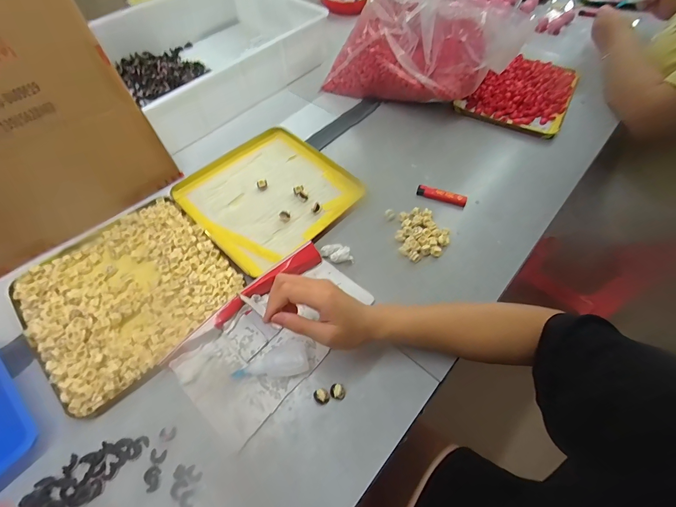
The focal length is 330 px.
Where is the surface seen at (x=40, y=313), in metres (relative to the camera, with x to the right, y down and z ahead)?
(-0.380, 0.077, 0.420)

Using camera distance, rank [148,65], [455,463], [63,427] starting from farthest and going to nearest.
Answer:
[148,65] → [455,463] → [63,427]

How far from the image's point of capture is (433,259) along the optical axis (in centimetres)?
47.3

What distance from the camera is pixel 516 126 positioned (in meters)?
0.600

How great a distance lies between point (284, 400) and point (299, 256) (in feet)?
0.600

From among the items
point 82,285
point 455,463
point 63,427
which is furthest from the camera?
point 455,463

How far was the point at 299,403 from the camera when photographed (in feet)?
1.236

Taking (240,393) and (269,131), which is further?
(269,131)

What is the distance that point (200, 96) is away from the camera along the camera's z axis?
57.2cm

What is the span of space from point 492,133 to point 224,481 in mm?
689

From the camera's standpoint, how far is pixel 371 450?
1.177 feet

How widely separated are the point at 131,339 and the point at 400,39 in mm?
603

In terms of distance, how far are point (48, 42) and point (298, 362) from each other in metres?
0.489

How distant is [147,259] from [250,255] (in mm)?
146

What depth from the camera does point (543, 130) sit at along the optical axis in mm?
612

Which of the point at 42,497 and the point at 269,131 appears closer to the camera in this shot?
the point at 42,497

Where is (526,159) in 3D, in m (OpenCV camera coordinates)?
(0.369, -0.185, 0.644)

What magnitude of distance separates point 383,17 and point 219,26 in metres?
0.496

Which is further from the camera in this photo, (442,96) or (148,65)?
(148,65)

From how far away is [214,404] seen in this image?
37.3cm

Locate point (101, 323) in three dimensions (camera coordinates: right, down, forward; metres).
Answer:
(-0.293, 0.086, 0.407)

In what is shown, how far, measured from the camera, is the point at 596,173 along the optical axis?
0.901 m

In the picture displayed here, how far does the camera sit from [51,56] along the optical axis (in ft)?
1.327
